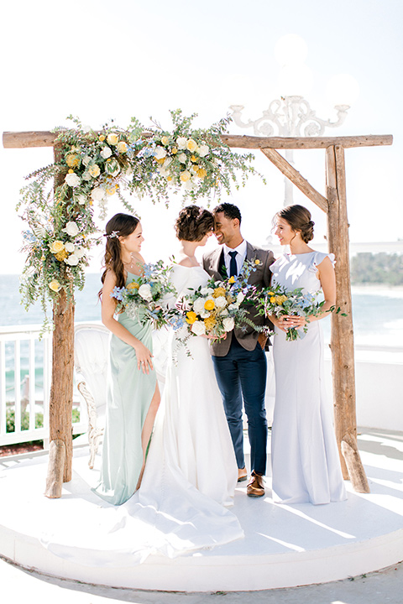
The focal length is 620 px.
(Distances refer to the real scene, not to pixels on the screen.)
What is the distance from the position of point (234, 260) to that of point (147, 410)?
1.10m

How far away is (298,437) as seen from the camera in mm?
3795

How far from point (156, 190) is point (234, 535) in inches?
86.7

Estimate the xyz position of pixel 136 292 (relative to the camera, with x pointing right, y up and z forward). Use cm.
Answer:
(-37, 6, 356)

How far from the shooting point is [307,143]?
14.2 feet

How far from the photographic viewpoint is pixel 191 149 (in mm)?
3885

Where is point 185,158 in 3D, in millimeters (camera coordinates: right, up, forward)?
(-103, 903, 3912)

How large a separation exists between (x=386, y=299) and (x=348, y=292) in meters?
34.2

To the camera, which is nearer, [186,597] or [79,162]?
[186,597]

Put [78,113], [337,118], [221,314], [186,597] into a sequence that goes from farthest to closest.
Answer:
1. [78,113]
2. [337,118]
3. [221,314]
4. [186,597]

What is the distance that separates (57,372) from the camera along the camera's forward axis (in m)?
4.06

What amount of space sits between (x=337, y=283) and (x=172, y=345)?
128cm

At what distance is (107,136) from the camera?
3.88 metres

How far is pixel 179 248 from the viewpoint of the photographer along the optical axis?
376 centimetres

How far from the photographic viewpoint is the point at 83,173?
385cm

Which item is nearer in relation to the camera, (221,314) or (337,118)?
(221,314)

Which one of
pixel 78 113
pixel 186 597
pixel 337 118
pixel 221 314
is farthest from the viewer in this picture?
pixel 78 113

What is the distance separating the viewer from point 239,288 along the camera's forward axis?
3.54m

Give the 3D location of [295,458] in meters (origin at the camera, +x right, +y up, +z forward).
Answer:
(0.57, -0.95, 3.78)

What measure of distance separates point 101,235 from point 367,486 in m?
2.32

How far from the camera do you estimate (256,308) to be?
379cm

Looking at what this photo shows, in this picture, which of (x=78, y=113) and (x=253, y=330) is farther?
(x=78, y=113)

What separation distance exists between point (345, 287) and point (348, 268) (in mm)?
184
